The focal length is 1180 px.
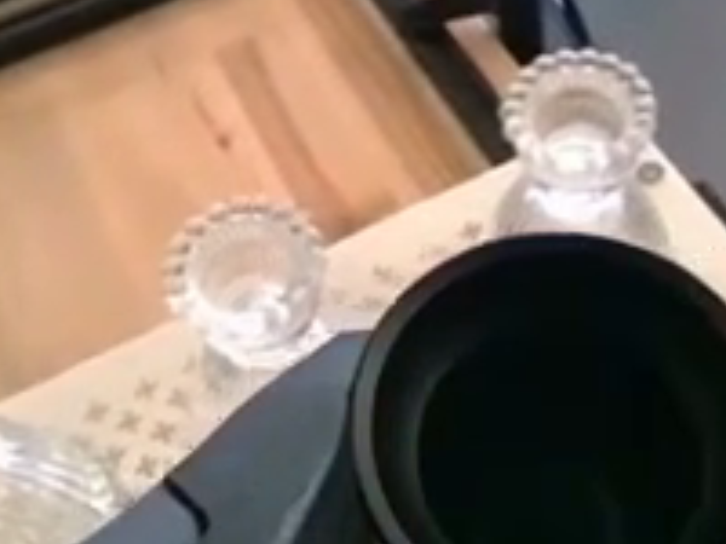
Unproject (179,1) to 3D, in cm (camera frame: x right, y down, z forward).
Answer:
(-10.7, -16.0, 68.5)

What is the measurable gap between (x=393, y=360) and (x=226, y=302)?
18.7cm

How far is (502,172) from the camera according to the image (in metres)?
0.395

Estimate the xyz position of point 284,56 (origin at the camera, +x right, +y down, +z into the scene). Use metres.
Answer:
(-0.042, -0.121, 0.650)

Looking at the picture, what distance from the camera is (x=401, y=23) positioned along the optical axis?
0.639 meters

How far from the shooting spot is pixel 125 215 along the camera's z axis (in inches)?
23.79

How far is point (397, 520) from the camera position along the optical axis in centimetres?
8.8

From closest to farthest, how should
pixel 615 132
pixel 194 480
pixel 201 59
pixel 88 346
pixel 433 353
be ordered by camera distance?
pixel 194 480 → pixel 433 353 → pixel 615 132 → pixel 88 346 → pixel 201 59

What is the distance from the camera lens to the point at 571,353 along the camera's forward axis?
10.1cm

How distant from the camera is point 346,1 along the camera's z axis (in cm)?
66.7

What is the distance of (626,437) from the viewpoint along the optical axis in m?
0.102

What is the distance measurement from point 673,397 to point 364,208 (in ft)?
1.616

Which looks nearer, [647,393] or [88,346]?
[647,393]

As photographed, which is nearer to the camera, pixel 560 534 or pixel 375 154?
pixel 560 534

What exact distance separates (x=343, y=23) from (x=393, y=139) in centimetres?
9.2

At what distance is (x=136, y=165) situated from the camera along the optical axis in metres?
0.621

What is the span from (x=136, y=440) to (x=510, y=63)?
1.128 ft

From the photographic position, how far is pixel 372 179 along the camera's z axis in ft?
1.961

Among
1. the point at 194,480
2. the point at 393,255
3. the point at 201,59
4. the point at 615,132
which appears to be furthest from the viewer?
the point at 201,59

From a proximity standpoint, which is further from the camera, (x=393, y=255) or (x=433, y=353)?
(x=393, y=255)

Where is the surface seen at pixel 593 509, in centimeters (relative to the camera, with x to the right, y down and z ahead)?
(2.0, 2.1, 10.4)

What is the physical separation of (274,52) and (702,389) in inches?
22.76

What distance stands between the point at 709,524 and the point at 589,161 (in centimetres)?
21.1
